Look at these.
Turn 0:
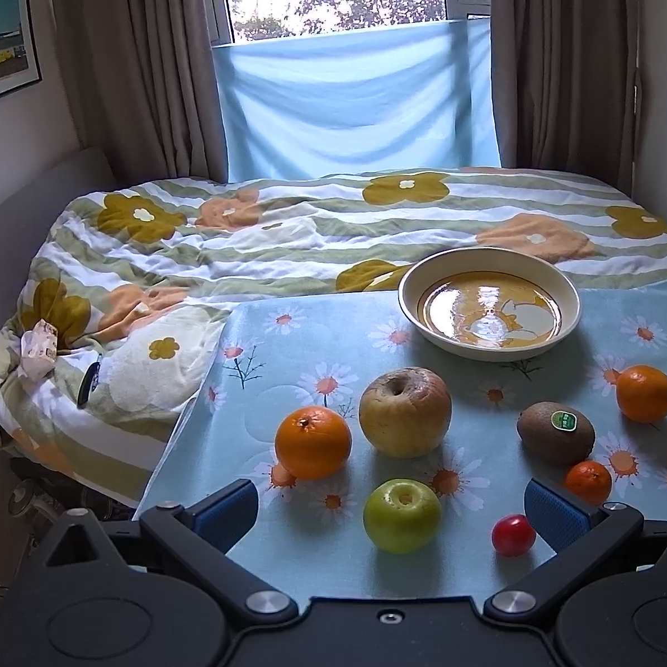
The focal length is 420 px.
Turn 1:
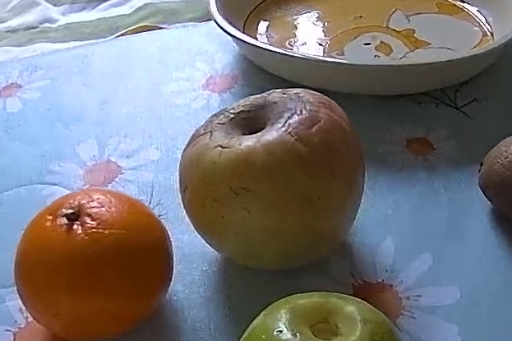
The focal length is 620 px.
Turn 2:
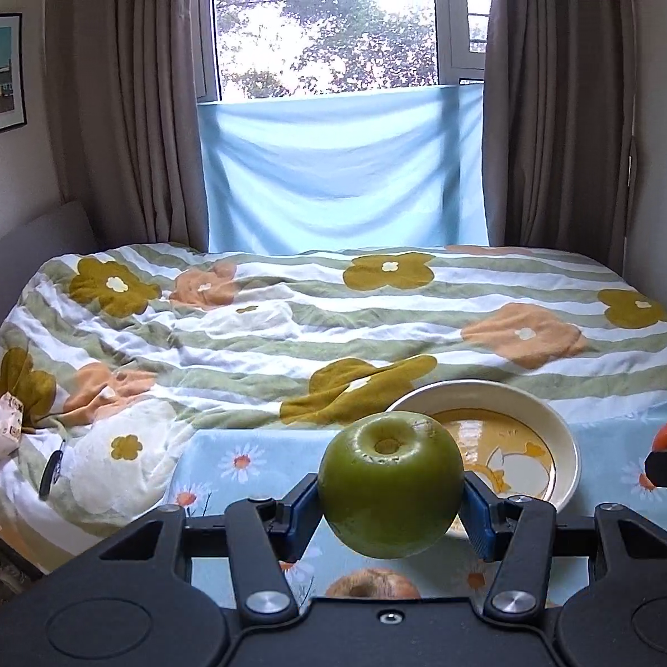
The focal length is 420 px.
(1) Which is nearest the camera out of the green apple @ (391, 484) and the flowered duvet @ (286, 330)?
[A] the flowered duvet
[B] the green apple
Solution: [B]
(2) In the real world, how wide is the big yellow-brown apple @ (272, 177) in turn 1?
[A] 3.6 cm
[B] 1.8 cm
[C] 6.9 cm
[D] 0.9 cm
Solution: [C]
